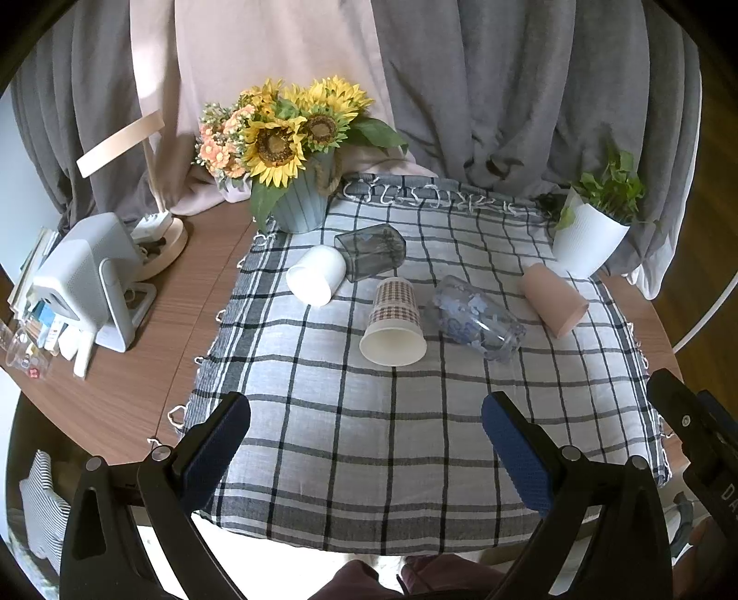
Q1. Out of the patterned paper cup at [395, 323] and the pink cup at [554, 300], which is closer in?
A1. The patterned paper cup.

Q2. What's the distance from my viewpoint to the white plant pot at [588, 240] (centimeters)?
A2. 38.7cm.

Q3. How distant is the checked cloth at [369, 439] from the white cup at [316, 275] (centimeters)?
A3. 20.9cm.

Q4. Tell me the distance from the viewpoint to the checked cloth at [369, 439]. Report lengths in centimeters.
A4. 28.9cm.

Q5. What's the distance from my viewpoint to the sunflower pot at [300, 203] (centimeters)?
A5. 44.6cm.

Q6. Estimate how far from the lens the white cup at [316, 275] is. Report lengths in centimeters.
A6. 35.7cm.

Q7. Tell me how far into the scene the wooden table at [139, 379] sits, measured from the camera. Report lengths in centimeters.
A7. 31.6cm.

Q8. Can you tell how far point [319, 286] is from the camera (centimeters)?
A8. 36.8cm.

